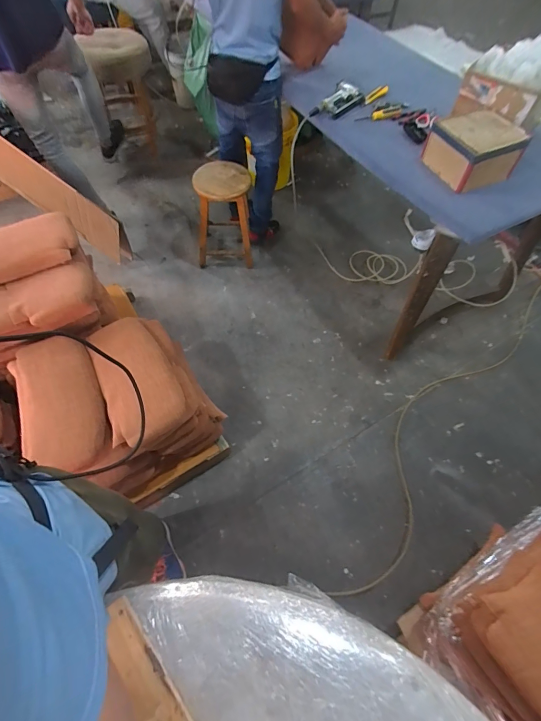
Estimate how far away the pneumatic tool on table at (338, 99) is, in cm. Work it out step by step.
Opposite edges: (345, 81), (309, 117)
Physical size across the line of sight ~ 19.0 cm
Apparent size = sqrt((345 - 309)**2 + (117 - 81)**2) = 51 px
Focal length ~ 350 px
Distance = focal length * physical size / apparent size = 350 * 19.0 / 51 = 130.4 cm
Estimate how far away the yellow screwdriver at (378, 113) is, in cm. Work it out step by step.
Opposite edges: (355, 120), (407, 105)
Physical size across the line of sight ~ 20.2 cm
Apparent size = sqrt((407 - 355)**2 + (120 - 105)**2) = 54 px
Distance = focal length * physical size / apparent size = 350 * 20.2 / 54 = 130.9 cm
